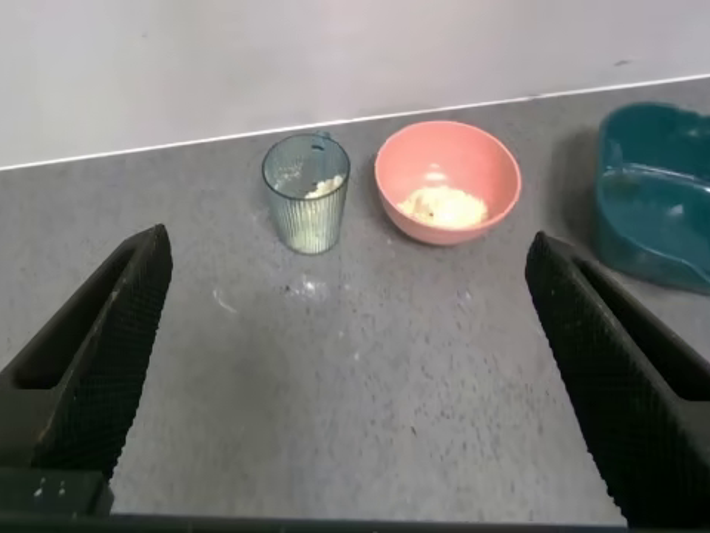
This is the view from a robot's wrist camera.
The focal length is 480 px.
1. Is the distance from the camera to the point at [497, 30] greater than the distance to the point at [516, 464]?
yep
2. Could you estimate how far the point at [90, 240] is from the camera?
approx. 526 mm
3. What's the camera depth reading for the point at [540, 461]?
approx. 431 mm
4. What distance is the point at [323, 313] from the camera at?
approx. 493 mm
5. How much extra depth does the point at [485, 255] have over the point at [151, 465]?
approx. 129 mm
